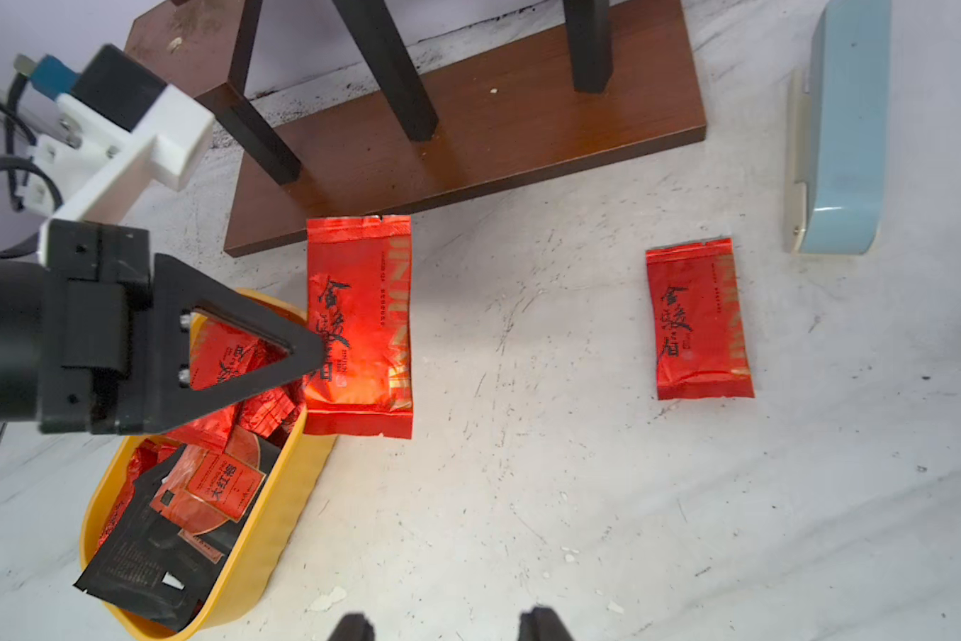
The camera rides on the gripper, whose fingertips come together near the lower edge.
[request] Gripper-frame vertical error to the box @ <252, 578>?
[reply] down by 19.9 centimetres
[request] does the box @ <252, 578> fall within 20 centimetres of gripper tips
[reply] no
